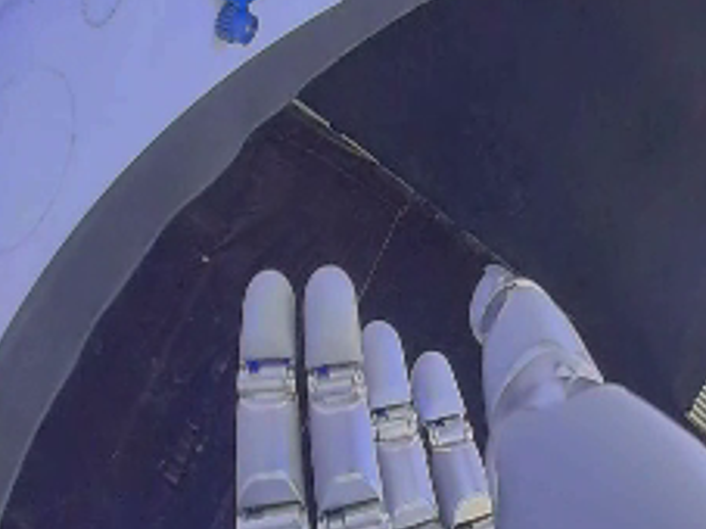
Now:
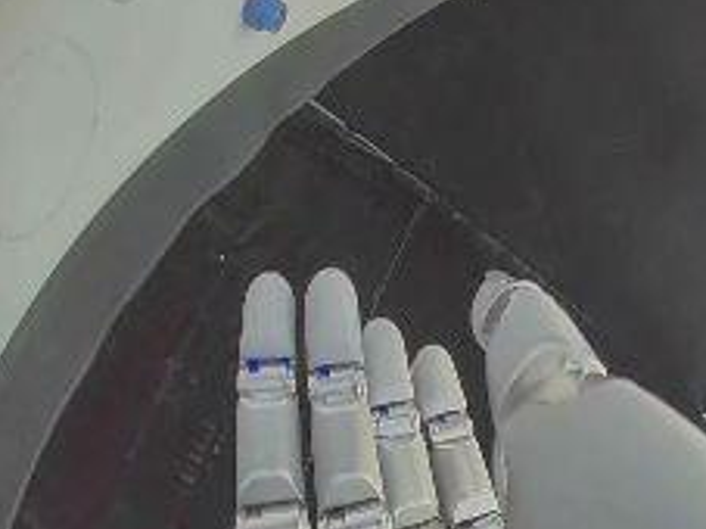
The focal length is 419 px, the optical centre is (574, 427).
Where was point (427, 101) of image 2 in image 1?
[410, 101]
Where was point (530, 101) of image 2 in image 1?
[512, 101]
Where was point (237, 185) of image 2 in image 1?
[222, 186]
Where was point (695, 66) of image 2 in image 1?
[677, 66]
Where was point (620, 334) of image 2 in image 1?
[602, 332]
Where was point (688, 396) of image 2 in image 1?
[672, 394]
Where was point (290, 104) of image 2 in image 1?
[269, 108]
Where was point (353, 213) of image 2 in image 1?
[336, 213]
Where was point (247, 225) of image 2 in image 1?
[231, 226]
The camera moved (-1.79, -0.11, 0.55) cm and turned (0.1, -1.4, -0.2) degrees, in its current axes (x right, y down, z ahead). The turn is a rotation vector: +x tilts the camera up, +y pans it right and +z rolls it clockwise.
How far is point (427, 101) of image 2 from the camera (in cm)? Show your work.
Same point in image 1: (410, 101)
Lens distortion: too large to triangulate
Depth ≈ 77.0 cm
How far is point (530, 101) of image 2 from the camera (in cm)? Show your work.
Same point in image 1: (512, 101)
Lens distortion: too large to triangulate
Depth ≈ 80.6 cm
